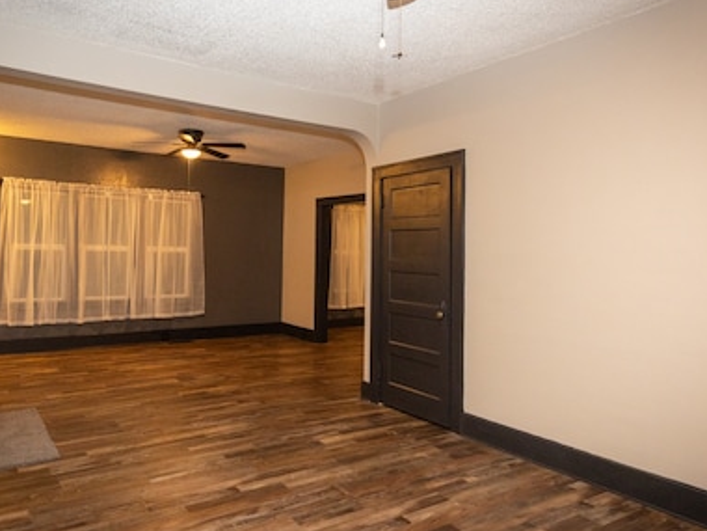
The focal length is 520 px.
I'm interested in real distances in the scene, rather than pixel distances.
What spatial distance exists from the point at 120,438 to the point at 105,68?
2.61m

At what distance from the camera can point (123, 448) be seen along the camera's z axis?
11.4 feet

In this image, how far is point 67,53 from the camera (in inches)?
123

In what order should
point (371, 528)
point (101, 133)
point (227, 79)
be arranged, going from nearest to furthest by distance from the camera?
point (371, 528) → point (227, 79) → point (101, 133)

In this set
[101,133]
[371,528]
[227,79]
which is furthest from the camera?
[101,133]

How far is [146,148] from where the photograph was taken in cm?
683

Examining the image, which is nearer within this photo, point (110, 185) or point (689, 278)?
point (689, 278)

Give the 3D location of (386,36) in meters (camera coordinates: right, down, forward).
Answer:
(0.19, -1.47, 3.31)

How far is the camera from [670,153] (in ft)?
9.93

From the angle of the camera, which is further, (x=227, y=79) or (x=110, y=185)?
(x=110, y=185)

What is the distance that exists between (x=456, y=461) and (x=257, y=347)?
4312mm

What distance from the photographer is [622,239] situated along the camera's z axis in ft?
10.6

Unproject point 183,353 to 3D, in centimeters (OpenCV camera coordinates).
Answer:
(-230, 116, 672)

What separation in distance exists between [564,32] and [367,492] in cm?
305

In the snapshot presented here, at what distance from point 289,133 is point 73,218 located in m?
3.16

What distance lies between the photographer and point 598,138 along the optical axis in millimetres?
3330

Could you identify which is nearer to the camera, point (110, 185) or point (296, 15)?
point (296, 15)

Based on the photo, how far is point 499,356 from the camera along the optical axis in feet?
12.8

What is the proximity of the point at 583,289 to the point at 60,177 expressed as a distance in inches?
248

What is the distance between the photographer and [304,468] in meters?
3.32

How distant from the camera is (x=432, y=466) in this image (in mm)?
3488

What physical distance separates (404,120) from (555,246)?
174 cm

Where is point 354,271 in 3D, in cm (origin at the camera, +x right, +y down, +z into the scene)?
(-4, 9, 962)
